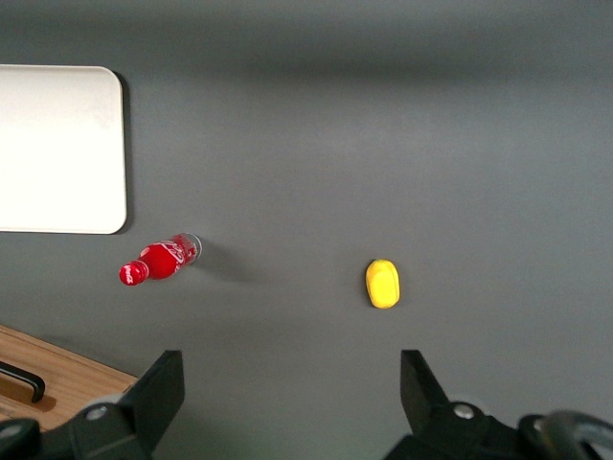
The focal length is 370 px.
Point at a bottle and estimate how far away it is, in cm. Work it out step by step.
Pixel: (165, 258)
Endpoints: (154, 244), (166, 277)
Apparent size = √((166 - 154)² + (277 - 244)²) = 35 px
Real size ≈ 5.0 cm
Distance from the camera = focal length · real size / apparent size = 370 · 5.0 / 35 = 52.9 cm
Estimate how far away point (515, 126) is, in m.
0.585
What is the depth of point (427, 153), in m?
0.593
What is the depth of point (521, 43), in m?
0.569
